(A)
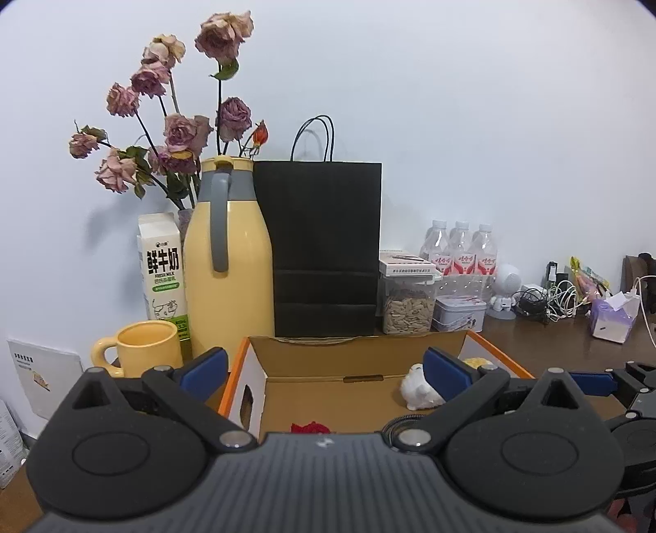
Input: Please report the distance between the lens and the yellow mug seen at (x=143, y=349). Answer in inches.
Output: 12.7 in
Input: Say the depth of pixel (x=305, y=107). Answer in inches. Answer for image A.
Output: 23.0 in
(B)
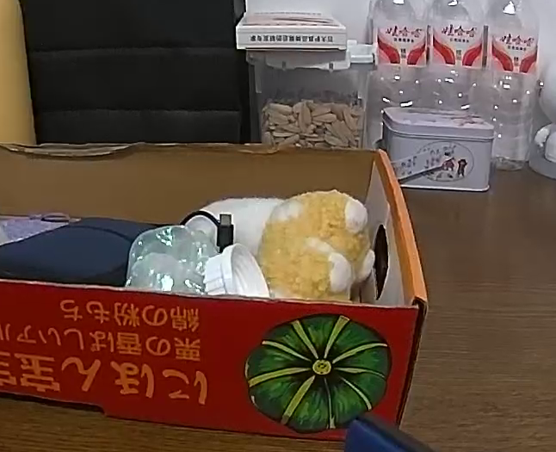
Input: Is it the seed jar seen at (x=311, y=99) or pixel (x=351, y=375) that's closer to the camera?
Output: Pixel (x=351, y=375)
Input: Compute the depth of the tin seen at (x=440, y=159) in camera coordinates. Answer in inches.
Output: 23.0 in
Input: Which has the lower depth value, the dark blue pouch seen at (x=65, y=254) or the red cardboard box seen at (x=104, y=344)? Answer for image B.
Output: The red cardboard box
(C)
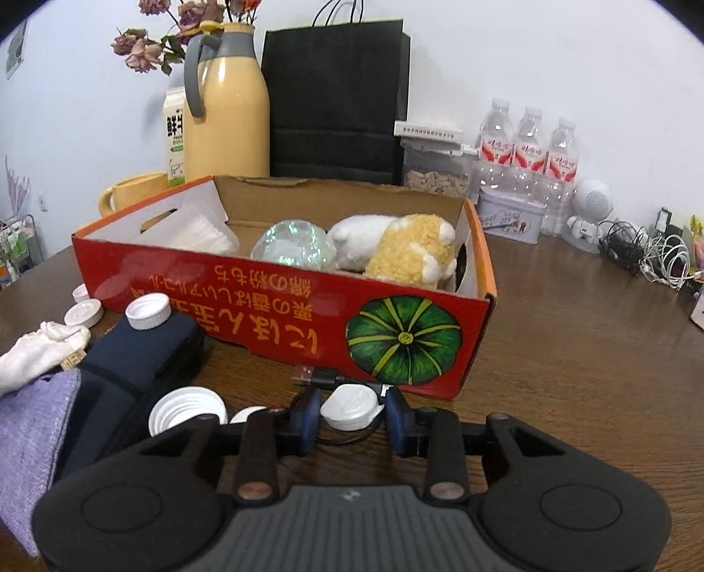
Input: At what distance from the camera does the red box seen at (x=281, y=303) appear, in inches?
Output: 6.7 in
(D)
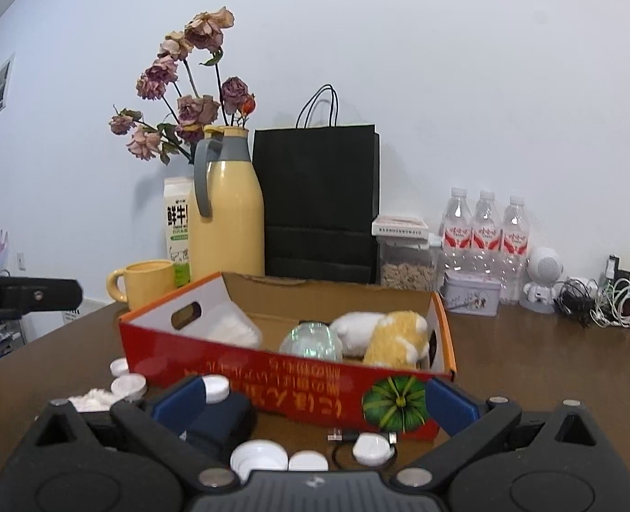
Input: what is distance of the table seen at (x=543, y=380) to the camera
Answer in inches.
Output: 12.7 in
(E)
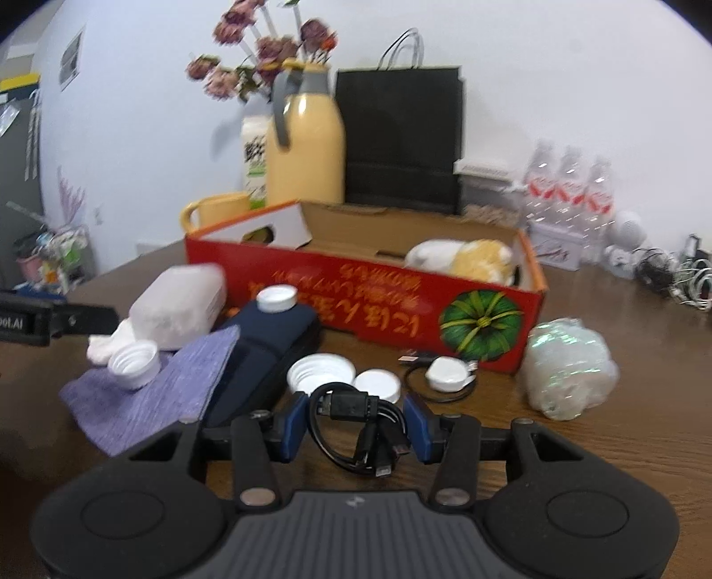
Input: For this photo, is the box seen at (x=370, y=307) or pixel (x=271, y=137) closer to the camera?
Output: The box seen at (x=370, y=307)
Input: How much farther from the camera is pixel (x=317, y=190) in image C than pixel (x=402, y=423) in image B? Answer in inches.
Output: 2.8 in
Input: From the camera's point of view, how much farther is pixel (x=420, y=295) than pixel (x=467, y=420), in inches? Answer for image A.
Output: 19.4 in
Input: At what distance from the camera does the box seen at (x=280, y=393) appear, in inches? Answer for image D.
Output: 10.4 in
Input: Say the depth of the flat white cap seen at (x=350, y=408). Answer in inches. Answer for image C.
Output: 6.0 in
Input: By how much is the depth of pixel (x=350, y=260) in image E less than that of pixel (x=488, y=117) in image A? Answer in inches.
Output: 14.9 in
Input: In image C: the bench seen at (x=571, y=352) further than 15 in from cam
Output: No
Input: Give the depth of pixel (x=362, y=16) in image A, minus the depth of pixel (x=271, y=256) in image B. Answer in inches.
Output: 8.2 in
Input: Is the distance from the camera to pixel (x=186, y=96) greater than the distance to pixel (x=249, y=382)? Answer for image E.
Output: Yes
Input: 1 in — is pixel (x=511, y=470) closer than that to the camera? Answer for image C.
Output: No
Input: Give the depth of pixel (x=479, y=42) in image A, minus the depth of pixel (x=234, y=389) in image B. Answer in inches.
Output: 12.0 in
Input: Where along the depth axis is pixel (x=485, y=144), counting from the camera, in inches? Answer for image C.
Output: 18.0 in
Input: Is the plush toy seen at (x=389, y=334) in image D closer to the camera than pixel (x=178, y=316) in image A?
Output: Yes
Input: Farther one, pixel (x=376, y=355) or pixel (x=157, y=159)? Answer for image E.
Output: Pixel (x=157, y=159)
